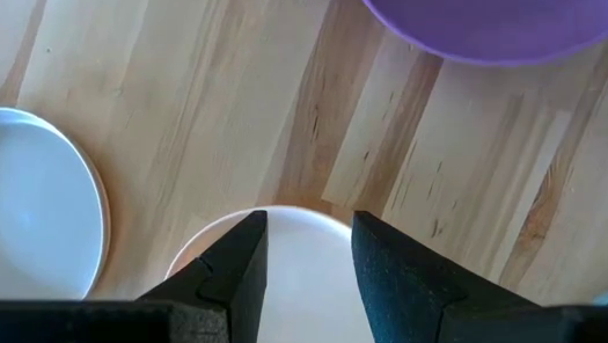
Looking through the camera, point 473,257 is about 266 mm away.
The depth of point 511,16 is 240 mm.
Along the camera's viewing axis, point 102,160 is 293 mm out.
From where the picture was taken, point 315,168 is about 274 mm away.
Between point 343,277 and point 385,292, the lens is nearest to point 385,292.
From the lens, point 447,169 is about 264 mm away.
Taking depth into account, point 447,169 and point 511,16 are 104 mm apart.
